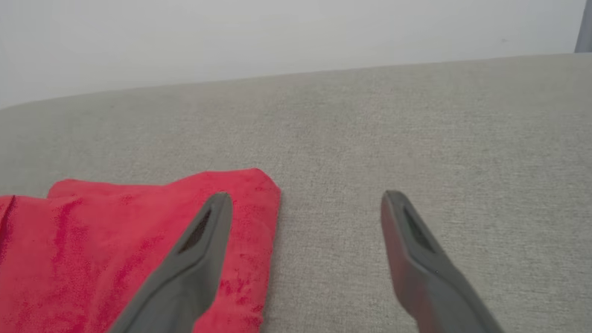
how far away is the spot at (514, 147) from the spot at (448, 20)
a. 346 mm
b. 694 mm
a
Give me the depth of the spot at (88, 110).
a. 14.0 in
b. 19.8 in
b
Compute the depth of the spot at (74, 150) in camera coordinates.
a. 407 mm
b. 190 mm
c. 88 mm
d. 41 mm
a
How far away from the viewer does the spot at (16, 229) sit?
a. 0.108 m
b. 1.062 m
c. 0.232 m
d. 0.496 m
c
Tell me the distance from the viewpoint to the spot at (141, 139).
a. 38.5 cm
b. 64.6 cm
a
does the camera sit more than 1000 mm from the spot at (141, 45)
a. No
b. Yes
a
